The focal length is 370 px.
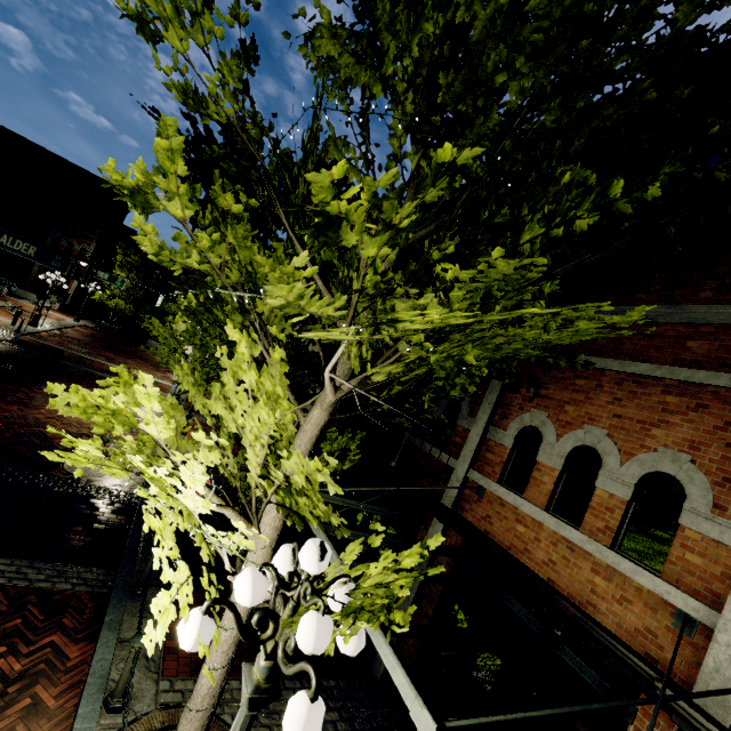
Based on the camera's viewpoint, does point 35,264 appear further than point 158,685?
Yes

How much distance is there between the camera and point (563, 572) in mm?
5020

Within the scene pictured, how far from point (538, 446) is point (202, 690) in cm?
565

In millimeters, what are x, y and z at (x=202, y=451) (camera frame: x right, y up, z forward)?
(-1411, -747, 3168)

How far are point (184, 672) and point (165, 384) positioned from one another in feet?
65.8

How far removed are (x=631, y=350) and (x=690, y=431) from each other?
139cm

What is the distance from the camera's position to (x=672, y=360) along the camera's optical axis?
193 inches

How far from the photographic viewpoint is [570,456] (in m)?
5.62

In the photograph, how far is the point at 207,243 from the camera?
11.2ft

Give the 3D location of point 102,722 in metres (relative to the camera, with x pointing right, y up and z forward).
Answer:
(-3.13, -4.25, 4.35)

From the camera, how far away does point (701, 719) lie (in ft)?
10.8

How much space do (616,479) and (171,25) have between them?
665 centimetres

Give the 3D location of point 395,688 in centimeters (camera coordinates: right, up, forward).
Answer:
(54, -580, 657)

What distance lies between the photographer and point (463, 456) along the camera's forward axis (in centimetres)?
710

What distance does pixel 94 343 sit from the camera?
84.2 ft

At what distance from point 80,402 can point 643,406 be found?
6.73m

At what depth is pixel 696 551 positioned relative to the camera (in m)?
4.02

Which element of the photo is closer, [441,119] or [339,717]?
[441,119]

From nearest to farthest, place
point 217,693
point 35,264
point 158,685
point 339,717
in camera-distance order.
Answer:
point 217,693
point 158,685
point 339,717
point 35,264

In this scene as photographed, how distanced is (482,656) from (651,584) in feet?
9.91

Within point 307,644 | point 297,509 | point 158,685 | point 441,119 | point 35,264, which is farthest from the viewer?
point 35,264

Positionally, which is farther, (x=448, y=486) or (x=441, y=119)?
(x=448, y=486)

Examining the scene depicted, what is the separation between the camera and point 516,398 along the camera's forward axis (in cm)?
677
